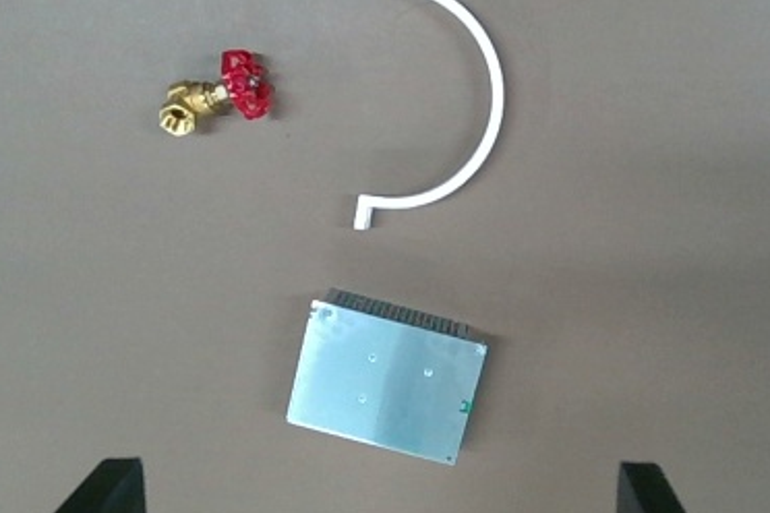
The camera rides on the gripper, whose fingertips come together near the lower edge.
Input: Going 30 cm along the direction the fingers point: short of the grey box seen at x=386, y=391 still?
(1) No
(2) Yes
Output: 2
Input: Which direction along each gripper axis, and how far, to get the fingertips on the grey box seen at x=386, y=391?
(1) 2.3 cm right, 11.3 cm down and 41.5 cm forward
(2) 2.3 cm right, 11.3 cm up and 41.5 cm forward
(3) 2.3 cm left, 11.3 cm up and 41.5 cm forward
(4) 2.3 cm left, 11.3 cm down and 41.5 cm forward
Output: 4
